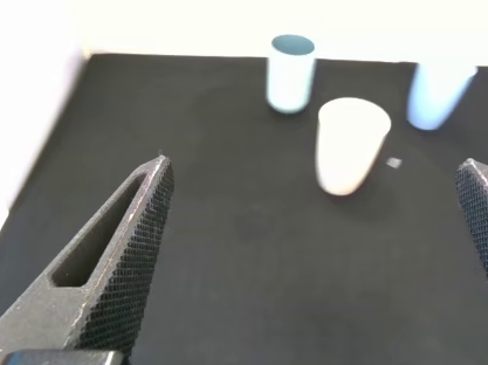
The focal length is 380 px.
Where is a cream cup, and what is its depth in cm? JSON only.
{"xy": [351, 146], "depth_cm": 41.1}
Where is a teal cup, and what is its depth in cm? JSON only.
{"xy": [291, 73], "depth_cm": 53.8}
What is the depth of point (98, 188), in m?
0.466
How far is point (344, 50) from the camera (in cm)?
71.3
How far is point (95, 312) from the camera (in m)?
0.075
